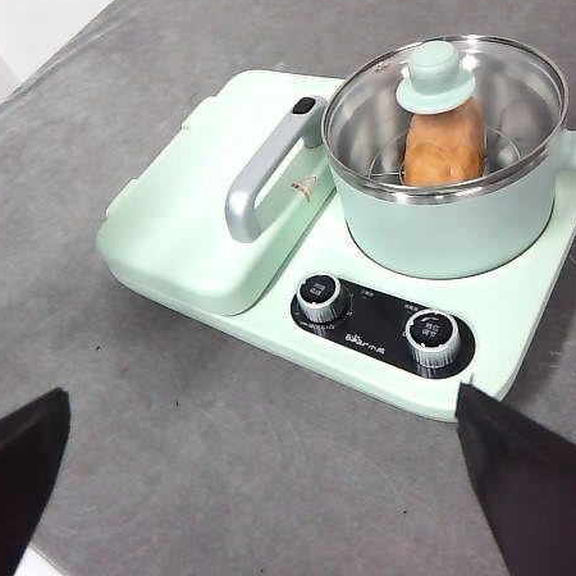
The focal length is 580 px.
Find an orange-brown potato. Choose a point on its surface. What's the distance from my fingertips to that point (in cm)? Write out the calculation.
Where the fingertips would meet: pixel (267, 405), depth: about 12.3 cm
Orange-brown potato: pixel (444, 141), depth: about 37.6 cm
Forward = object depth - fingertip depth = 37.6 - 12.3 = 25.3 cm
Right of the fingertips: about 11.8 cm
Down from the fingertips: about -11.1 cm
Total distance = sqrt(forward^2 + right^2 + down^2) = sqrt(25.3^2 + 11.8^2 + (-11.1)^2) = 30.0 cm
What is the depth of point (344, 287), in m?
0.426
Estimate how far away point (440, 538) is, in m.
0.361
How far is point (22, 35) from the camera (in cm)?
140.3
